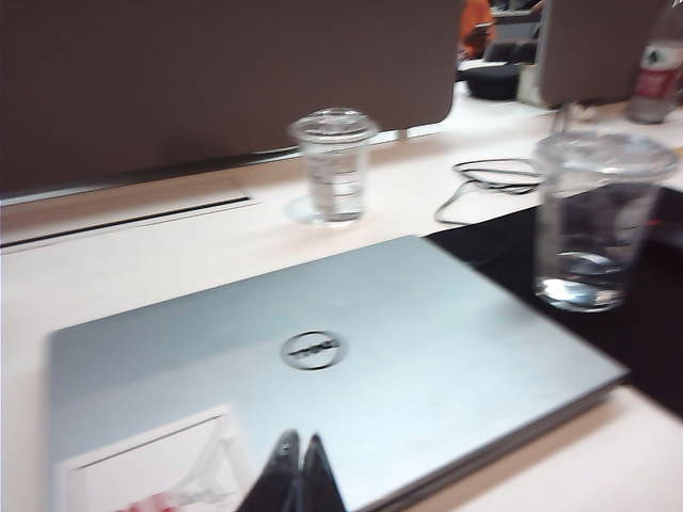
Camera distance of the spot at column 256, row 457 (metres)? Along the camera's viewing axis, the spot at column 256, row 457 is 0.254 metres out.
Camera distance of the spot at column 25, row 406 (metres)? Along the camera's viewing axis, the spot at column 25, row 406 is 0.318 metres out.
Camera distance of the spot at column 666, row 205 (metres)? Along the camera's viewing axis, the spot at column 666, row 205 is 0.564 metres out.
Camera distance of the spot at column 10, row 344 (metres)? Along the camera's viewing axis, the spot at column 10, row 344 is 0.377 metres out.
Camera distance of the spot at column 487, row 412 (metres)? Along the camera's viewing axis, the spot at column 487, row 412 is 0.278 metres out.
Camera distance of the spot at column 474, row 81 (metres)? Along the camera's viewing axis, the spot at column 474, row 81 is 1.132 metres out.
